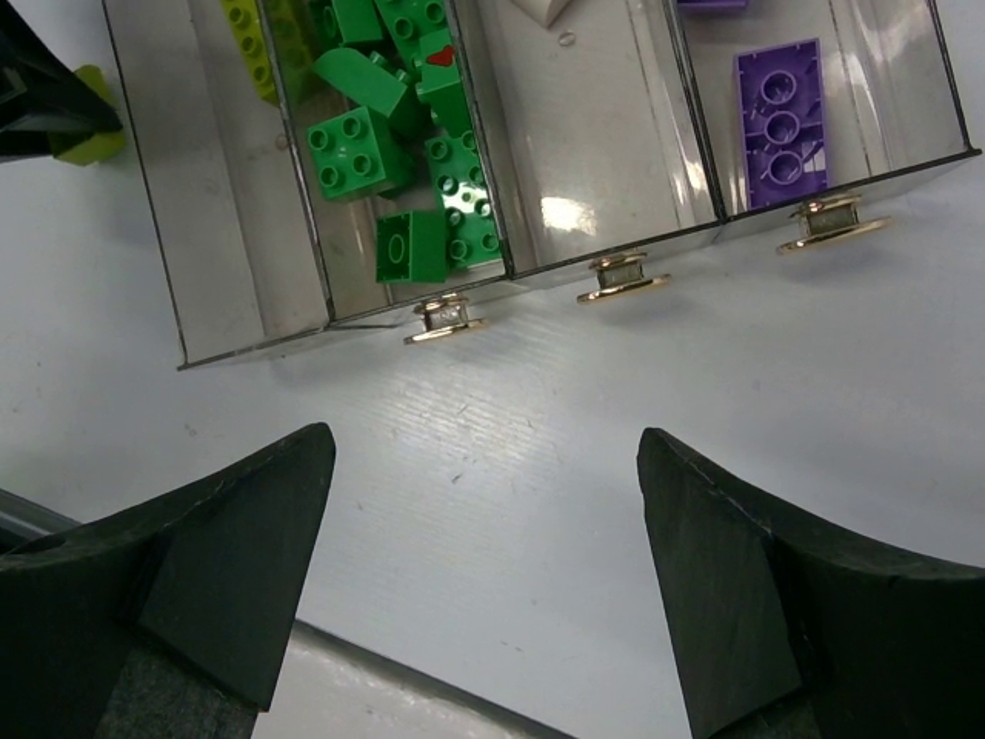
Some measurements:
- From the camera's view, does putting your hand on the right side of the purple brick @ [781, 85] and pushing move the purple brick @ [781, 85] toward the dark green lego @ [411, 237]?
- Yes.
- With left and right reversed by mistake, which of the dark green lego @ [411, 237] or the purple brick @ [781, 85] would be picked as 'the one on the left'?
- The purple brick.
